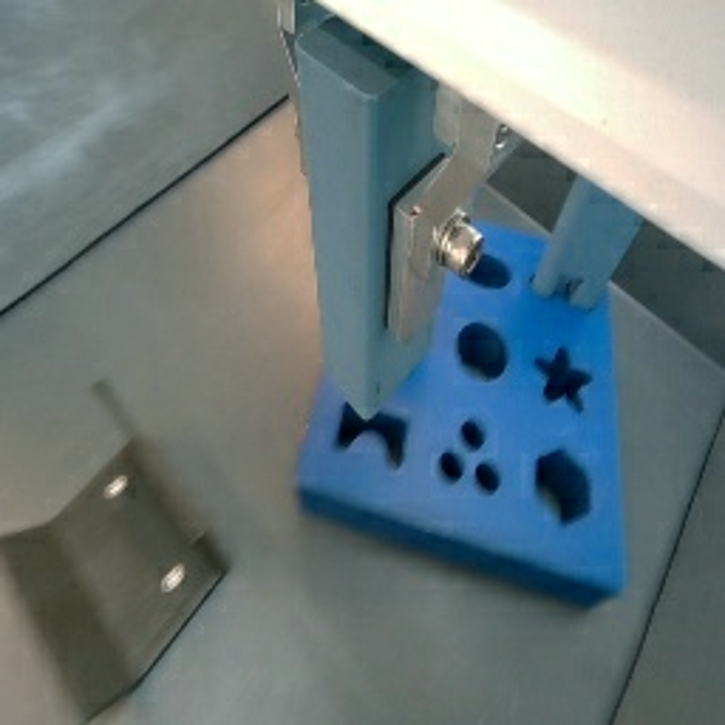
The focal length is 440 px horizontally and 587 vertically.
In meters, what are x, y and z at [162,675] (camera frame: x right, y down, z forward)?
(-0.133, 0.163, 0.303)

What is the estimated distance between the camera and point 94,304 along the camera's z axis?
0.43 meters

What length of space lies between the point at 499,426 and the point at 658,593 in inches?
6.15

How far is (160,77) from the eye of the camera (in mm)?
465

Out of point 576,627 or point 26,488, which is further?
point 26,488

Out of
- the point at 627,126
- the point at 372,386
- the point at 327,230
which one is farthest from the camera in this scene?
the point at 372,386

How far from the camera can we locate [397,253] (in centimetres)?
12.5

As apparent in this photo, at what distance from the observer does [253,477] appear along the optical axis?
362mm

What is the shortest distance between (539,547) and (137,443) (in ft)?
1.04

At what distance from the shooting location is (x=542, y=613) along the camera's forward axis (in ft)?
1.07

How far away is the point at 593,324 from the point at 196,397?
34.5cm

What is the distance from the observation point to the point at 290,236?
0.47 metres

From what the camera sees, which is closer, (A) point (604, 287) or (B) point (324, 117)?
(B) point (324, 117)

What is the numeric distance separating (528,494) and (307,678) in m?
0.18

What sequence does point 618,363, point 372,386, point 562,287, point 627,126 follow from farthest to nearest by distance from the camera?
point 618,363 > point 562,287 > point 372,386 > point 627,126

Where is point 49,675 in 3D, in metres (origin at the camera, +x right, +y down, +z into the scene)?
(-0.210, 0.162, 0.301)

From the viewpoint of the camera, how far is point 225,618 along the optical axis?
0.32 m

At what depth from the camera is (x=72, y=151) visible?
42.8cm

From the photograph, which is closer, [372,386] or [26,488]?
[372,386]

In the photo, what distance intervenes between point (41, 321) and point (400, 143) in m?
0.44

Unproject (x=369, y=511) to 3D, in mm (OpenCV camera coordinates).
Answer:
(11, 78, 307)

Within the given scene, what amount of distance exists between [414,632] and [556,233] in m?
0.25

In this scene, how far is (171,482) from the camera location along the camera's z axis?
1.173ft
